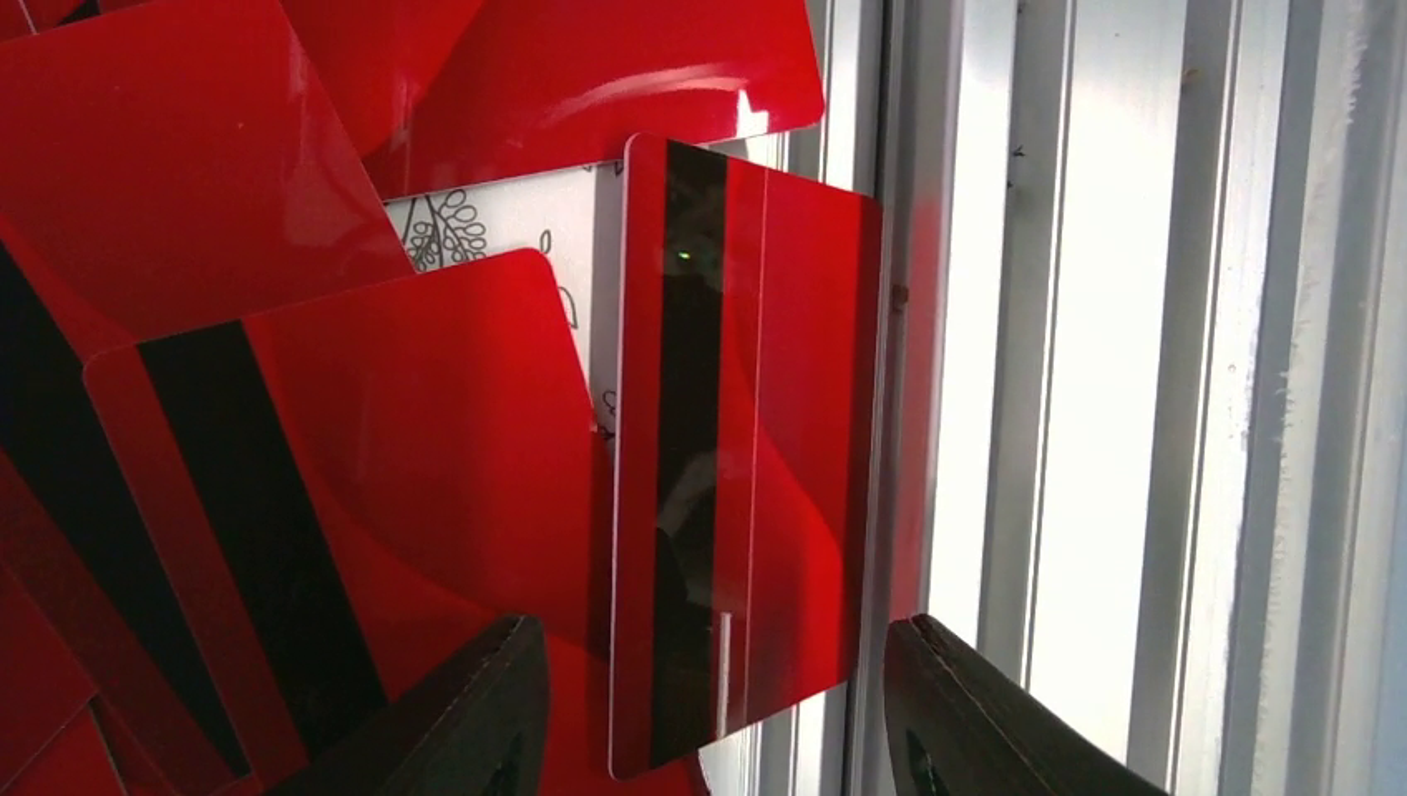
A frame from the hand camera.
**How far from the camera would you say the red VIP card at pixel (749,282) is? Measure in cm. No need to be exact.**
10

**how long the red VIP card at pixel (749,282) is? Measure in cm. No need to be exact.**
8

